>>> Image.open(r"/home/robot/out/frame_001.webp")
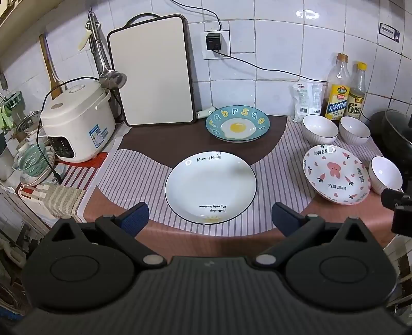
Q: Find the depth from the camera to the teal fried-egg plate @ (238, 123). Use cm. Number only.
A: 62.8
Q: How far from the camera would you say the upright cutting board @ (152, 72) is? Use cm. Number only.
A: 56.9
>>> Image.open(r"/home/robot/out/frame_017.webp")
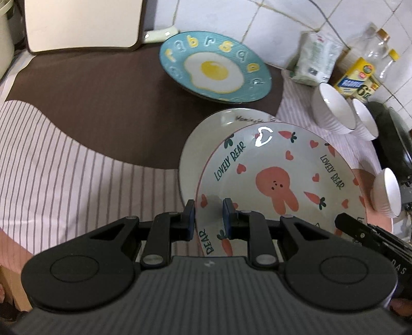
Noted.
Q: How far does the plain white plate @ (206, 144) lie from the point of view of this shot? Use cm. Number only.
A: 22.7
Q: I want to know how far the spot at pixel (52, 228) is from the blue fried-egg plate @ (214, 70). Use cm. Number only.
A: 34.9
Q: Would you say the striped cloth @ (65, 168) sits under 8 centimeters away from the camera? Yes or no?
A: no
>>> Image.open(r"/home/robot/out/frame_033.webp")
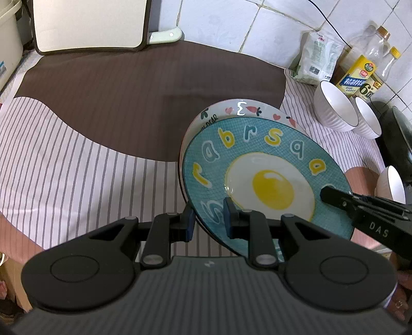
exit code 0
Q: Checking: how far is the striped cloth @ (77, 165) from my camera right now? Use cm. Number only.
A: 20.7
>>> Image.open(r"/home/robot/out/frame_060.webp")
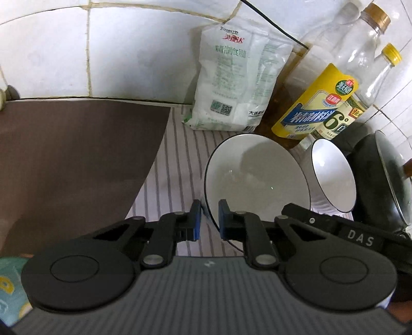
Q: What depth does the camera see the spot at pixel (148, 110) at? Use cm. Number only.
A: 24.3
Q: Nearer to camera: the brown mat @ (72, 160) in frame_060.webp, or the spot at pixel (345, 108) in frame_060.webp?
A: brown mat @ (72, 160) in frame_060.webp
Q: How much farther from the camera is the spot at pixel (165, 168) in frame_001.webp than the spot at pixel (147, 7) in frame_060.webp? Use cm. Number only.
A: 39.4
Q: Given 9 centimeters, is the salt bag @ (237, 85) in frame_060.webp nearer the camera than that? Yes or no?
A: no
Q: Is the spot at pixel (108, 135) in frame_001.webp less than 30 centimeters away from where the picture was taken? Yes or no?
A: no
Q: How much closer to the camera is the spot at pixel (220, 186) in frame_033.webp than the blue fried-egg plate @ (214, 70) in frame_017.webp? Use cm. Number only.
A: 13.7
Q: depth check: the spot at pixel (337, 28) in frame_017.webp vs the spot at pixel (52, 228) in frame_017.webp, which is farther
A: spot at pixel (337, 28) in frame_017.webp
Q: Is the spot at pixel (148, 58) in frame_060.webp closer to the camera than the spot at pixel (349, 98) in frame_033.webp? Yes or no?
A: yes
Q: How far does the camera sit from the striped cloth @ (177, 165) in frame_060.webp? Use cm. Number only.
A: 22.1
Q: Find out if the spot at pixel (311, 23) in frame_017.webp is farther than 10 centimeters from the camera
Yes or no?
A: yes
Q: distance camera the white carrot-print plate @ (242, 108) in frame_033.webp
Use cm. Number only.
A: 23.9
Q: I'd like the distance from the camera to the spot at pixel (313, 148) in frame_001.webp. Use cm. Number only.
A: 47.6
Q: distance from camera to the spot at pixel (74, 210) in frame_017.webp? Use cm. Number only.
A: 18.1
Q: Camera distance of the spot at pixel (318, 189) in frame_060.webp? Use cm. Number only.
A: 21.2
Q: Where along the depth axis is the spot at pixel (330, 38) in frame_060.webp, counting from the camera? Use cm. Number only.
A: 16.3
